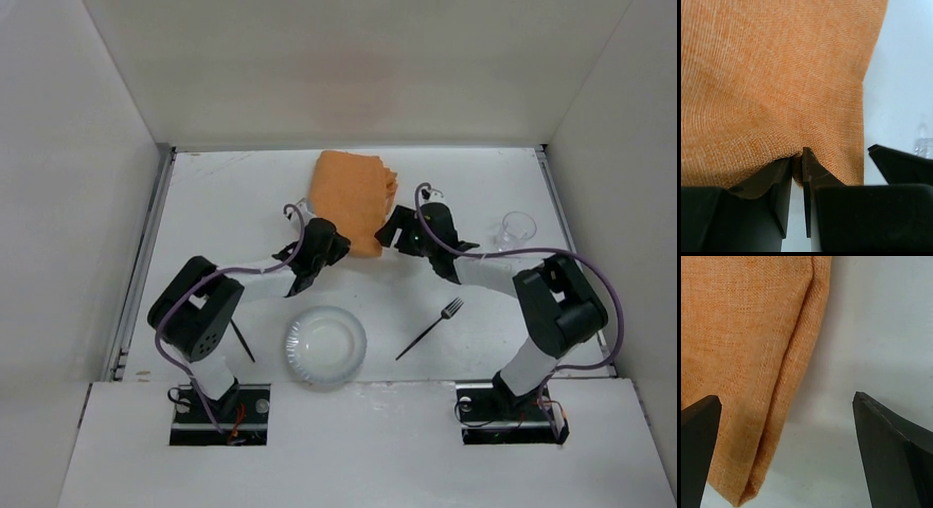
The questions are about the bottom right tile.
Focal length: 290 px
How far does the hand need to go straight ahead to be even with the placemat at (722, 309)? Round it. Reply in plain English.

Still 8 cm.

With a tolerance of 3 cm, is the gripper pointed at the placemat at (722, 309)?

Nope

